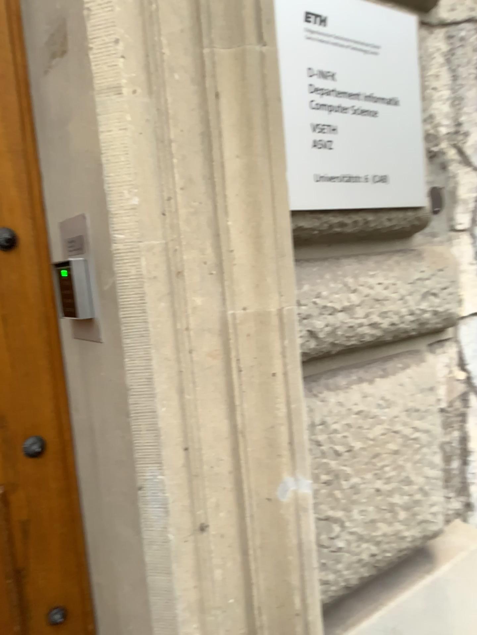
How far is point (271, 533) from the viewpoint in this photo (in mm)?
875

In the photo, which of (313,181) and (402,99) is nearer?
(313,181)

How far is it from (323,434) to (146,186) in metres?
0.58

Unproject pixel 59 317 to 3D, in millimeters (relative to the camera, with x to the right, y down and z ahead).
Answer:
(-325, 13, 959)

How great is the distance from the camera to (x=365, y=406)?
3.58 ft

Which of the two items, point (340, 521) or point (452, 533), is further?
point (452, 533)

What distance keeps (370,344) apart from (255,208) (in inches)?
20.2

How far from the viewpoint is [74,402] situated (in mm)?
1028

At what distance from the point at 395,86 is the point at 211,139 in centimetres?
51

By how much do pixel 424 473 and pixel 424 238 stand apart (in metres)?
0.55

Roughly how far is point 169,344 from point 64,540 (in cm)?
57

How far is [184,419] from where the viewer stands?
2.68 ft

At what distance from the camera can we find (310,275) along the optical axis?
1018 millimetres

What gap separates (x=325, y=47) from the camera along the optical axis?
0.98 m

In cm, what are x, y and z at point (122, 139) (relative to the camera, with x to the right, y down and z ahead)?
(-17, -25, 76)

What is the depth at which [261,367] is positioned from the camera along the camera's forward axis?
0.85 metres

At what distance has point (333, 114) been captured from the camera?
1.00 meters

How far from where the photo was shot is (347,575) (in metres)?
1.06

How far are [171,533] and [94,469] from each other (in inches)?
8.6

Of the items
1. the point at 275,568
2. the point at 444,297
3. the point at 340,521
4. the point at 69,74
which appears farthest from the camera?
the point at 444,297

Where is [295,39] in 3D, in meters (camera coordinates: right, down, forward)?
(0.10, -0.49, 0.94)

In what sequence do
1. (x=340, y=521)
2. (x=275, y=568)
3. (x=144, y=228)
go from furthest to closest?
(x=340, y=521), (x=275, y=568), (x=144, y=228)
